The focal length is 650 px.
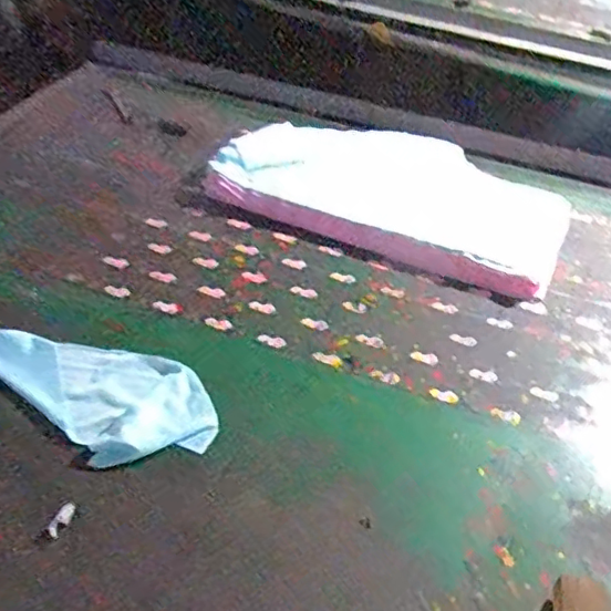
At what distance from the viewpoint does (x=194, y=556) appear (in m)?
0.643

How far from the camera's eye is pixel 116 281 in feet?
2.904

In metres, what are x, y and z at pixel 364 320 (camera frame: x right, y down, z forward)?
(0.079, 0.020, 0.853)

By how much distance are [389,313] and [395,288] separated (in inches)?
1.96

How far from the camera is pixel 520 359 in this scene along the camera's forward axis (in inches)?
31.20

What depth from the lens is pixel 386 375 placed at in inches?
31.12

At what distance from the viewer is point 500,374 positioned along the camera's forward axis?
0.777 meters

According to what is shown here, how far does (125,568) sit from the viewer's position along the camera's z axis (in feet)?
2.080

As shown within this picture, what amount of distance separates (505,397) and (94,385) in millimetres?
479

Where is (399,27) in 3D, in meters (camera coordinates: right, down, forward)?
(0.184, -0.544, 1.264)

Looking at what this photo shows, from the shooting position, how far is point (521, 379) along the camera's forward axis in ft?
2.529

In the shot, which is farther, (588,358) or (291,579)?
(588,358)

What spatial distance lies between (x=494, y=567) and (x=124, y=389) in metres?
0.448

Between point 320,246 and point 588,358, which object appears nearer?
point 588,358

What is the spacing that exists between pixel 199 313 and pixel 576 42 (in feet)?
3.555

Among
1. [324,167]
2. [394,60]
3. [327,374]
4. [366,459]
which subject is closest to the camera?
[366,459]

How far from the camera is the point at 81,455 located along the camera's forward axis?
705 mm

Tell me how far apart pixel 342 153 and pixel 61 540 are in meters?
0.716

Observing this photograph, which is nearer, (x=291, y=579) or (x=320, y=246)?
(x=291, y=579)

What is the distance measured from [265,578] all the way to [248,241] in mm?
499

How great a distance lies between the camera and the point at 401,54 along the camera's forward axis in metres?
1.240

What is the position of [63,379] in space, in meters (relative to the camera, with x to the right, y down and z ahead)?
(-0.279, 0.086, 0.777)

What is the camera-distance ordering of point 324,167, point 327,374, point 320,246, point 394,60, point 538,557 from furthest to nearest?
point 394,60 > point 324,167 > point 320,246 > point 327,374 > point 538,557
